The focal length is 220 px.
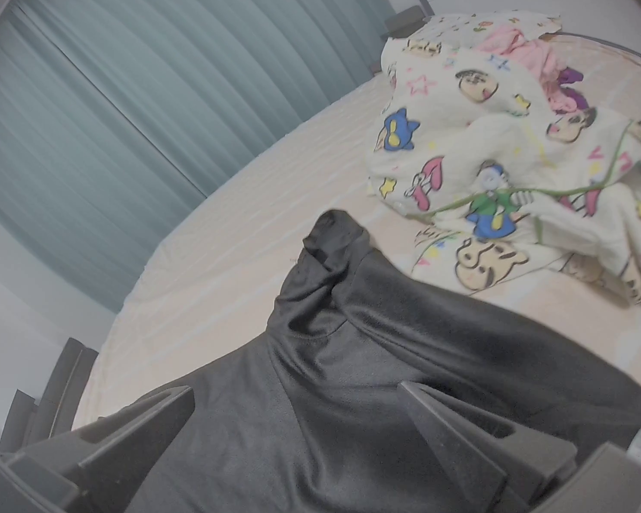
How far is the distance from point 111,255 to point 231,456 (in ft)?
6.665

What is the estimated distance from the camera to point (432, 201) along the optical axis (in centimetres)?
16.6

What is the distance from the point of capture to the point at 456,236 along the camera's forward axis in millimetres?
148

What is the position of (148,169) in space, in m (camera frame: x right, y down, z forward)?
(-1.067, -0.585, 1.131)

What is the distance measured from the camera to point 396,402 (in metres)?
0.110

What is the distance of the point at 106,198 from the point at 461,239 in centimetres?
189.4

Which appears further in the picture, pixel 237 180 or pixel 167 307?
pixel 237 180

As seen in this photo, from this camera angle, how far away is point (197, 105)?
3.402ft

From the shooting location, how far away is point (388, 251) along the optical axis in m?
0.199

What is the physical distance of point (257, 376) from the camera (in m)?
0.163

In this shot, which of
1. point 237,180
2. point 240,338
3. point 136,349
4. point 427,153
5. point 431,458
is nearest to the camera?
point 431,458

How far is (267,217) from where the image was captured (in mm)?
400

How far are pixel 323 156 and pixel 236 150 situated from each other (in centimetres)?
102.9

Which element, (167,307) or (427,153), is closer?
(427,153)

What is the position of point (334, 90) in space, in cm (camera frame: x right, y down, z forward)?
(11.0, -99.8, 119.3)

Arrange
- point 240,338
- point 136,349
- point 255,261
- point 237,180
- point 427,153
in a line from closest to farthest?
point 427,153 < point 240,338 < point 255,261 < point 136,349 < point 237,180

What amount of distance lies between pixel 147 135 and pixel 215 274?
1323 mm

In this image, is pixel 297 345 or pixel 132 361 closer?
pixel 297 345

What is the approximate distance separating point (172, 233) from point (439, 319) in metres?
1.263

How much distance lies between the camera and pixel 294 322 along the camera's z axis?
0.566 feet

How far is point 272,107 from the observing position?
45.90 inches

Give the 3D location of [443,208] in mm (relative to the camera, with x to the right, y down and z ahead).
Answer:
(95, -38, 163)

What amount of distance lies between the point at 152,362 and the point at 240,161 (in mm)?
1290
